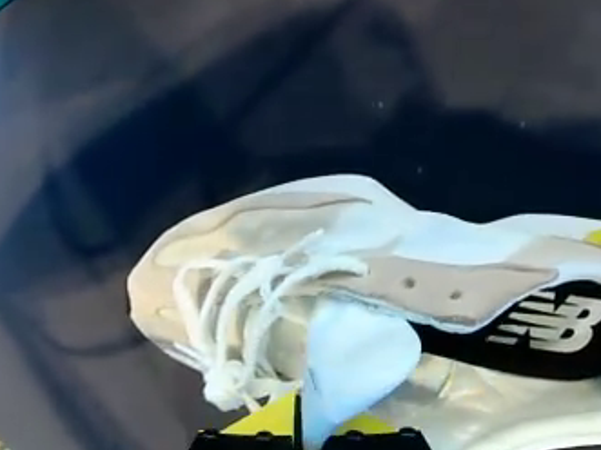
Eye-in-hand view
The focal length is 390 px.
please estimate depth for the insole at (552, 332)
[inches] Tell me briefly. From the lens, the insole at (552, 332) is about 5.8 inches away.
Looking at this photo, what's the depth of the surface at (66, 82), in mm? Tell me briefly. The range from the camera to the surface at (66, 82) is 264 millimeters.
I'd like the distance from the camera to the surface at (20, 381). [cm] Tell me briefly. The surface at (20, 381) appears at a camera distance of 35.2 centimeters.
